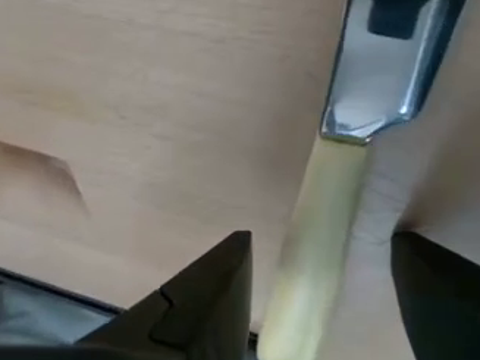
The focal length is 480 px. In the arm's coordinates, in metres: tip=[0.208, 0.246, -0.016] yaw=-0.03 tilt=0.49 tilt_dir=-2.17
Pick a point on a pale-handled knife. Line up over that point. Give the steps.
Pale-handled knife: pixel (310, 253)
Where the gripper would land: (320, 246)
Offset right in the picture ≈ -0.001 m
Offset up in the picture ≈ 0.008 m
Picture right, in the arm's axes = (cos(yaw), sin(yaw)) = (cos(-0.03), sin(-0.03)) = (1.000, -0.030)
Picture up, in the arm's axes = (-sin(yaw), cos(yaw)) = (0.030, 1.000)
Move = offset right * picture right + offset up * picture up = -0.001 * (1.000, -0.030) + 0.008 * (0.030, 1.000) = (-0.001, 0.008) m
New position = tip + move = (0.208, 0.246) + (-0.001, 0.008) = (0.207, 0.254) m
Length of the move = sqrt((-0.001)^2 + 0.008^2) = 0.008 m
Already lined up (within 0.02 m)? 0.008 < 0.02, so yes
